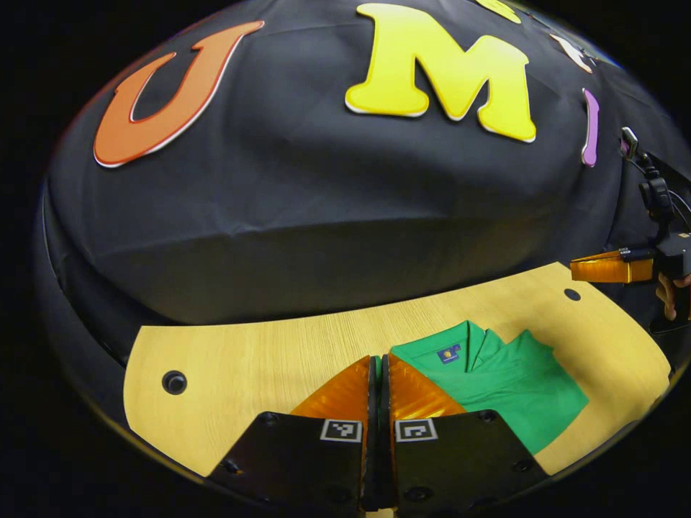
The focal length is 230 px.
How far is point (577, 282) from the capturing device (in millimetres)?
363

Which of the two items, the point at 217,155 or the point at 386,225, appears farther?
the point at 386,225

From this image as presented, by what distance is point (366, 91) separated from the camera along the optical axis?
0.209m

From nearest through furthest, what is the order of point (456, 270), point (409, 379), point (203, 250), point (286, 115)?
point (409, 379) < point (286, 115) < point (203, 250) < point (456, 270)

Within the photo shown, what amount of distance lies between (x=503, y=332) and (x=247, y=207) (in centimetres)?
43.4

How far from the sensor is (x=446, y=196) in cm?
29.6

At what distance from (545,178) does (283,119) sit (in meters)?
0.486

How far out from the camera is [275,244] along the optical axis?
0.289m

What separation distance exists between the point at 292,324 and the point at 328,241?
0.169 m

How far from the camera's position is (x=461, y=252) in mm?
360

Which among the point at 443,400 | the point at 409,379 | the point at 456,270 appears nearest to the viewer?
the point at 443,400

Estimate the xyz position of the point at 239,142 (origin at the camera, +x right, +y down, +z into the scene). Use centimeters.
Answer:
(-13.1, -15.4, 21.8)

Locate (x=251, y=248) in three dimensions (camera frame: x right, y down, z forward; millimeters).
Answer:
(-124, -16, 285)

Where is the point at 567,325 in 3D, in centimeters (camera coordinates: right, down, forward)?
(41.4, 14.6, 26.4)

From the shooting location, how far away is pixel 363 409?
0.078 meters

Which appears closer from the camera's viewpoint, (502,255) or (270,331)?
(270,331)

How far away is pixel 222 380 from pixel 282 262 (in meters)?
0.221

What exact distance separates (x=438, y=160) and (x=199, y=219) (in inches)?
12.90

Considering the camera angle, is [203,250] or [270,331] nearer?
[203,250]

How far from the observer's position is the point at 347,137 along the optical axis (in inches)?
9.38

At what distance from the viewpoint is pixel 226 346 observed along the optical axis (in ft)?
1.020

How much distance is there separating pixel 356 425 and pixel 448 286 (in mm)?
392

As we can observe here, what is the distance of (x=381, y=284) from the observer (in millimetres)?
362
